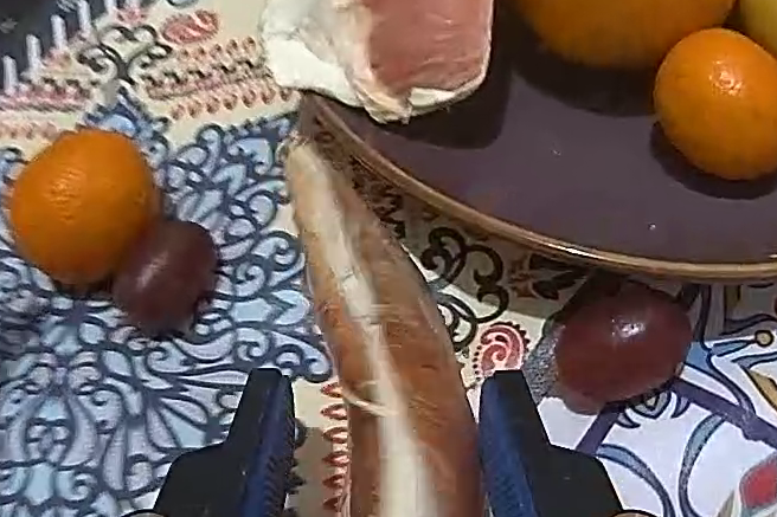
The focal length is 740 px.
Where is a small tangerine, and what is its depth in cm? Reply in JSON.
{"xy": [729, 102], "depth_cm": 13.6}
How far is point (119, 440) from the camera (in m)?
0.140
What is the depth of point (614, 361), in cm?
12.9
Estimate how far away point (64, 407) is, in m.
0.146
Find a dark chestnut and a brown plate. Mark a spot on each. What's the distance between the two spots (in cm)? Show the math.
Dark chestnut: pixel (164, 271), depth ~ 15.6 cm
Brown plate: pixel (590, 191), depth ~ 15.5 cm
Gap across the image ~ 9.4 cm
Depth gap = 15.6 - 15.5 = 0.1 cm
Distance = sqrt(gap across the image**2 + depth gap**2) = sqrt(9.4**2 + 0.1**2) = 9.4 cm
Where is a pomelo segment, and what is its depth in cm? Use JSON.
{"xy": [395, 440], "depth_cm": 8.8}
